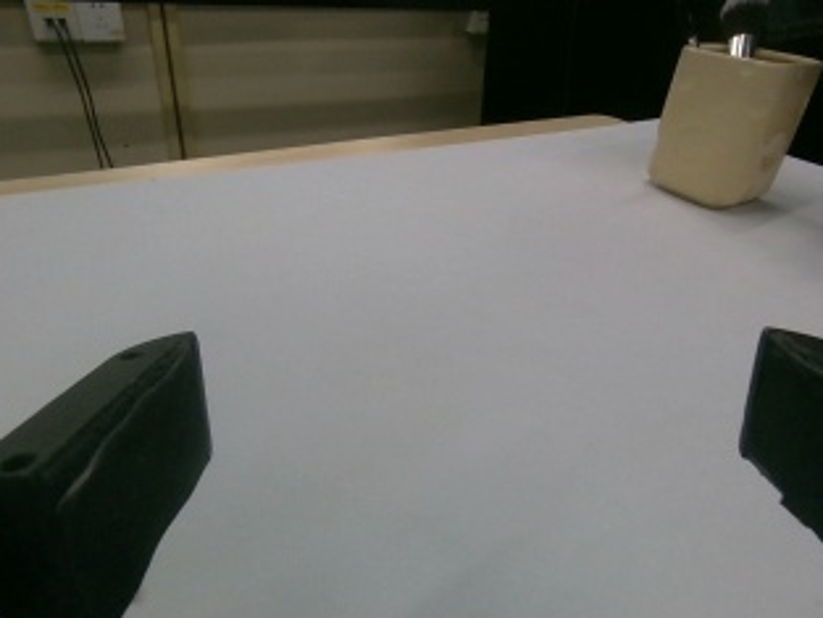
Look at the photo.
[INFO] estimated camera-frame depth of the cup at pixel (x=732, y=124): 414 millimeters
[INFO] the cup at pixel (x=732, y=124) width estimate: 99 millimeters
